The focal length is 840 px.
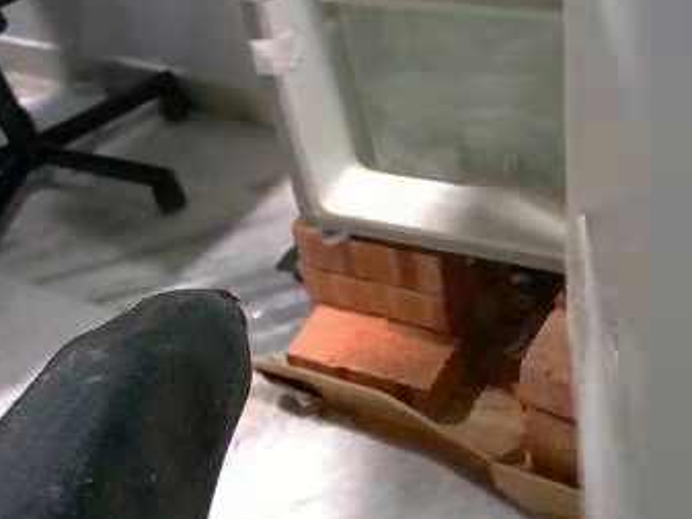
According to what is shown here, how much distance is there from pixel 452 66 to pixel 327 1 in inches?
5.68

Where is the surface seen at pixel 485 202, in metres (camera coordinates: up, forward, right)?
(0.064, 0.932, 0.156)

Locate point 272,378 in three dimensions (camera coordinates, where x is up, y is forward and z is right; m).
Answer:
(-0.151, 1.080, -0.091)

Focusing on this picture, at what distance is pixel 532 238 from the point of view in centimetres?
87.6

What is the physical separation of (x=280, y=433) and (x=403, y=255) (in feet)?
0.90

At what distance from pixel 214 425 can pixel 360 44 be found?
842 mm

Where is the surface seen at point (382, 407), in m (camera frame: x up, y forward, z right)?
(-0.173, 0.985, 0.044)

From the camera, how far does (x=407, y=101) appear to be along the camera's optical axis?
3.028 feet

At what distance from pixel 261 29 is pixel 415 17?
152mm

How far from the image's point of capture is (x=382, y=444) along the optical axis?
100.5 centimetres

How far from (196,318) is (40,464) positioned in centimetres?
2.9

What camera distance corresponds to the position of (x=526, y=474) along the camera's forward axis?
0.86 meters

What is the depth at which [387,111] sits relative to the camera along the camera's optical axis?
94.6 cm

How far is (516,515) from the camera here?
897mm

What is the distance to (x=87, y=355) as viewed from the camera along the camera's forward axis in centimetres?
7.8

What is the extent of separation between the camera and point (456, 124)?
913 mm

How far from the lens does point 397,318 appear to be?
3.443 ft
